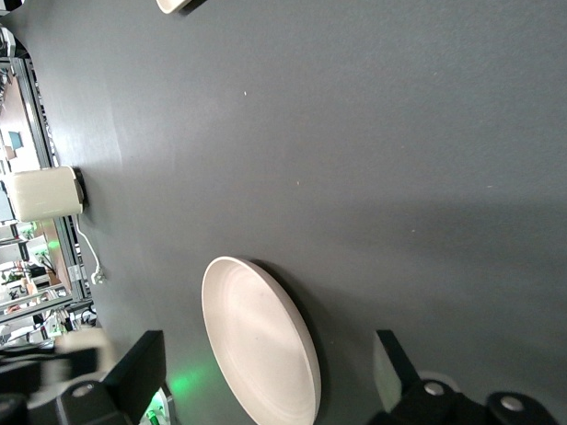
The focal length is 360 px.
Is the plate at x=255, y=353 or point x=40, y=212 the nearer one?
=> plate at x=255, y=353
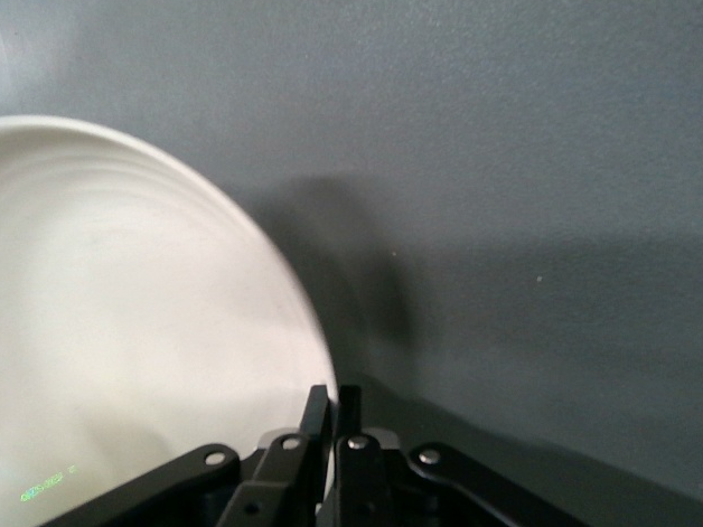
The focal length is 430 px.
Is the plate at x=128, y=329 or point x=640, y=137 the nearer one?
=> point x=640, y=137
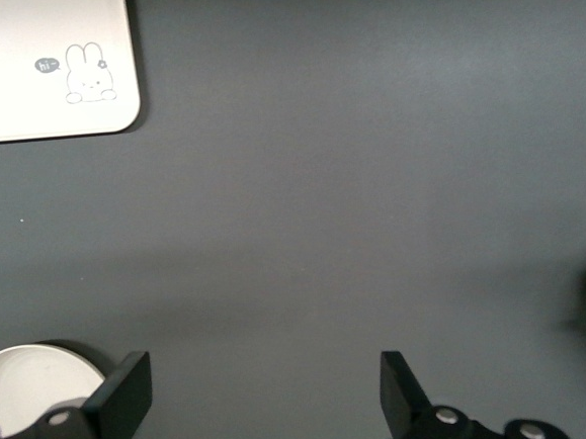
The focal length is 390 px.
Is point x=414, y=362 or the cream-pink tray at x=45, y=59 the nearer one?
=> cream-pink tray at x=45, y=59
